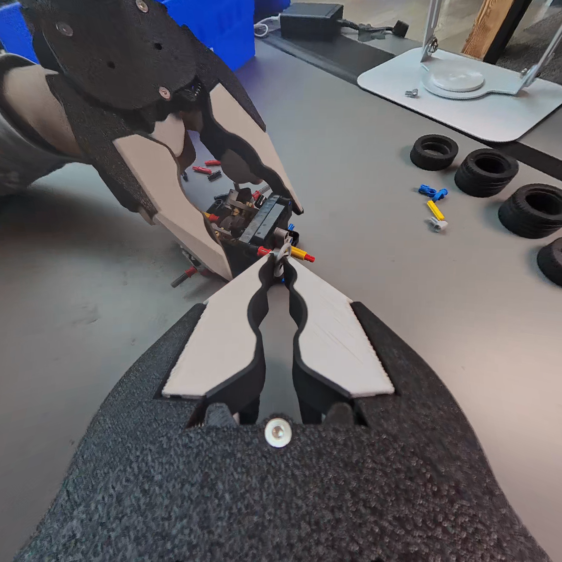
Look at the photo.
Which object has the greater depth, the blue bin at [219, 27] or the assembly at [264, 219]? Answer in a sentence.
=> Measured from the camera, the farther of the blue bin at [219, 27] and the assembly at [264, 219] is the blue bin.
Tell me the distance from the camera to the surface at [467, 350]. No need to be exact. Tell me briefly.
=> The depth at the surface at [467, 350] is 0.16 metres.
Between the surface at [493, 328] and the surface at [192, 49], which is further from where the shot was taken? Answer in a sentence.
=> Measured from the camera, the farther of the surface at [192, 49] and the surface at [493, 328] is the surface at [493, 328].
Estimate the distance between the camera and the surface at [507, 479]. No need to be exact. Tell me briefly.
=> The depth at the surface at [507, 479] is 0.13 metres.
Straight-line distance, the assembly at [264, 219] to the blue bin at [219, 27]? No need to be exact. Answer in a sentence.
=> The distance from the assembly at [264, 219] to the blue bin at [219, 27] is 0.36 metres.
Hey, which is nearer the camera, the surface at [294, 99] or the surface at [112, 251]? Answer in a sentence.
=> Checking the surface at [294, 99] against the surface at [112, 251], the one with less depth is the surface at [112, 251].
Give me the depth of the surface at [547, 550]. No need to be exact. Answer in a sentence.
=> From the look of it, the surface at [547, 550] is 0.12 metres from the camera.
